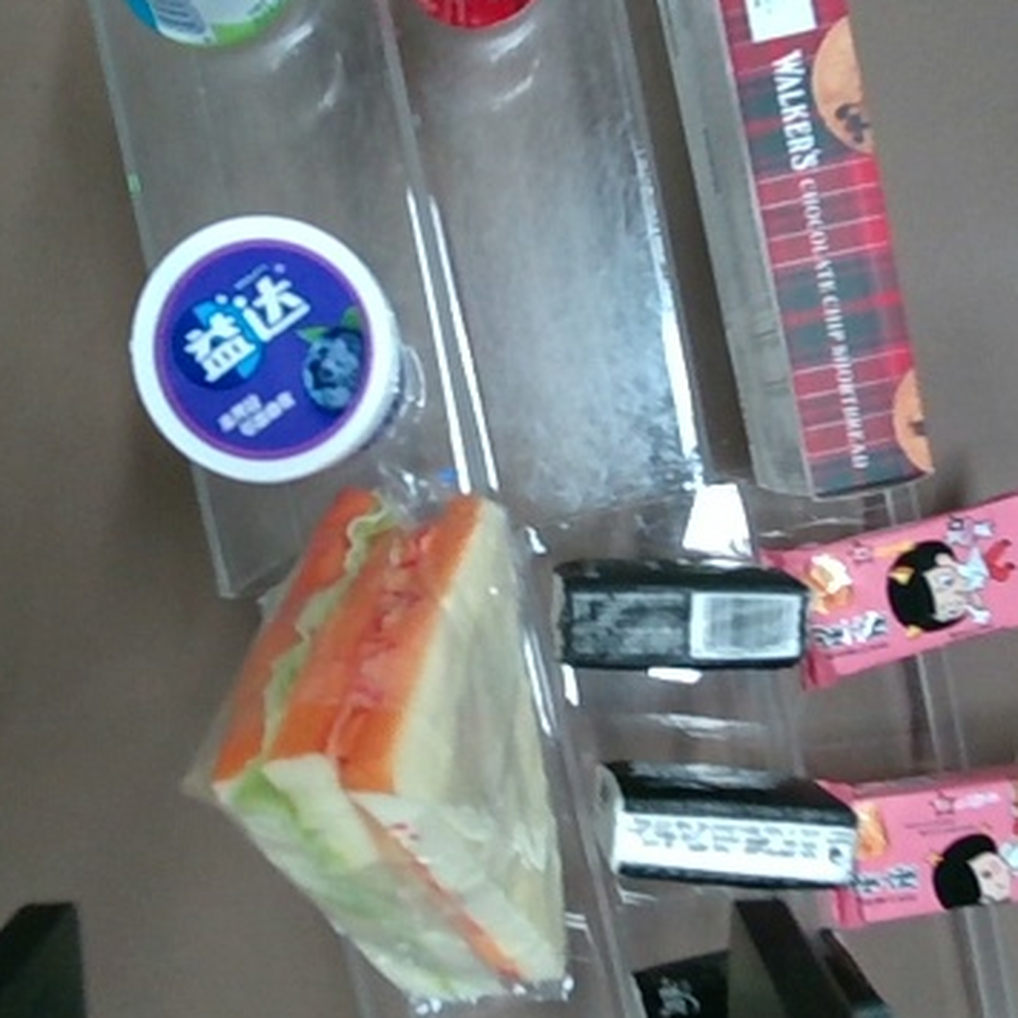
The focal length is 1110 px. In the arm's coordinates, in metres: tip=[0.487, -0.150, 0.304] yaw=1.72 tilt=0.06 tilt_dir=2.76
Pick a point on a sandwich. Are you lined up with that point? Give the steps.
Sandwich: at (379, 738)
Going straight down, the gripper lands at: (427, 789)
Gap right in the image ≈ -0.009 m
Gap up in the image ≈ 0.009 m
Image right, in the arm's axes = (cos(yaw), sin(yaw)) = (cos(1.72), sin(1.72)) = (-0.149, 0.989)
Image up, in the arm's axes = (-sin(yaw), cos(yaw)) = (-0.989, -0.149)
Move = gap right × image right + gap up × image up = -0.009 × (-0.149, 0.989) + 0.009 × (-0.989, -0.149) = (-0.008, -0.010) m
Goal = tip + move = (0.487, -0.150) + (-0.008, -0.010) = (0.479, -0.160) m
Distance to move = √((-0.008)² + (-0.010)²) = 0.013 m
Lined up (within 0.02 m)? 0.013 < 0.02, so yes
